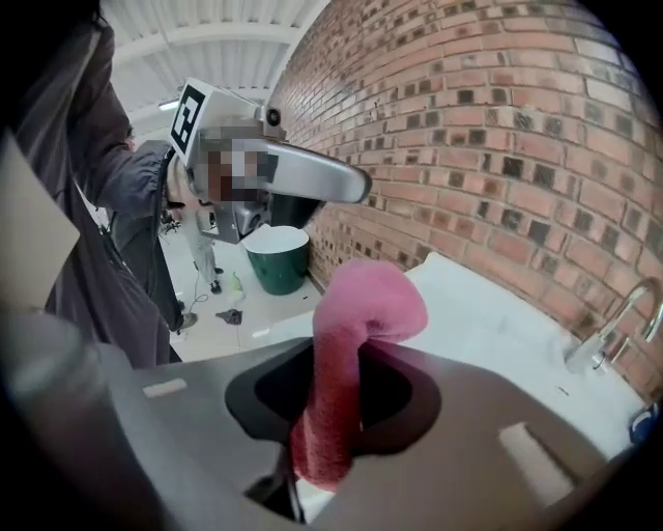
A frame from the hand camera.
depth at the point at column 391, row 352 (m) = 0.08
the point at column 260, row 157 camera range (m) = 0.09
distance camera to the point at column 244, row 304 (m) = 1.37
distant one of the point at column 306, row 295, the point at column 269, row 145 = point at column 306, row 295
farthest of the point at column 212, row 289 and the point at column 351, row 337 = point at column 212, row 289
